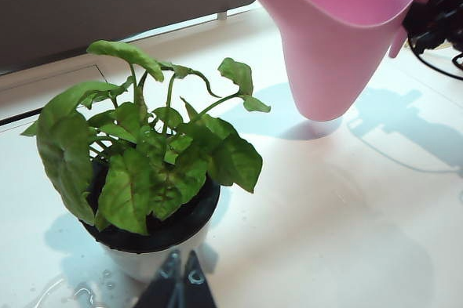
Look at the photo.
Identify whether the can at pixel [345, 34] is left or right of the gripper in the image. right
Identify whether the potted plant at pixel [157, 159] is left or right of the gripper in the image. left
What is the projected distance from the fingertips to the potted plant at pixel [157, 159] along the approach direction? roughly 14.5 centimetres
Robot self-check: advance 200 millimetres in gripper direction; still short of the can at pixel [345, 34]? yes
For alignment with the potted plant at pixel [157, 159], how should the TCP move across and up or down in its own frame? left 3.6 centimetres / down 6.9 centimetres
